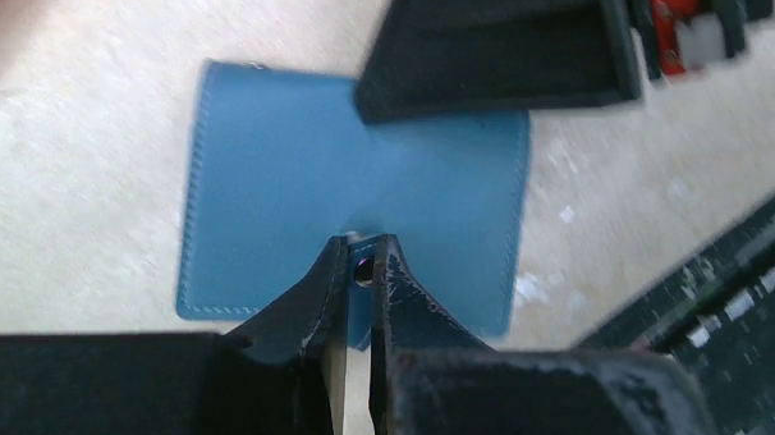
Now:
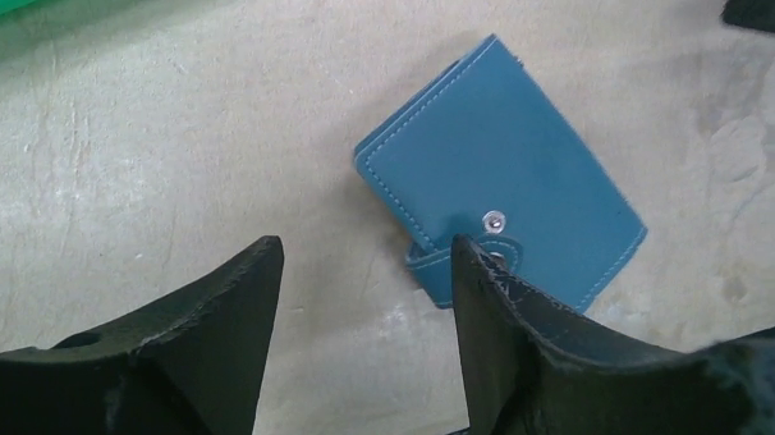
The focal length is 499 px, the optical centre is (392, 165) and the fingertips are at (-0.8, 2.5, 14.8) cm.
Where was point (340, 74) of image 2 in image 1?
[84, 187]
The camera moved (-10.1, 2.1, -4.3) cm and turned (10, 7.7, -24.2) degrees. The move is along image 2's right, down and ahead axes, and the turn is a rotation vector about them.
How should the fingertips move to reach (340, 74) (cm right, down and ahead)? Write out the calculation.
Match in image 1: (84, 187)
Lens distortion: small
Corrected for the turn = (84, 187) rotated by (-10, -7.7, 24.2) degrees = (-14, 122)
Disparity in x = -14 - 340 = -354 px
Pixels from centre = -14 - 392 = -406 px
Depth = (focal length × move right - pixels from centre × move ahead) / disparity = (499 × (-10.1) - (-406) × (-4.3)) / (-354) = (-5039.9 - 1745.8) / (-354) = -6785.7 / (-354) = 19.2 cm
Right of the camera = (x - centre x) × depth / focal length = (340 - 392) × 19.2 / 499 = -2.0 cm
Down from the camera = (y - centre y) × depth / focal length = (74 - 165) × 19.2 / 499 = -3.5 cm
From the fingertips = (right, down, depth) - fingertips = (-2.0, -3.5, 19.2) - (-0.8, 2.5, 14.8) = (-1.2, -6.0, 4.4) cm
Between the fingers? no
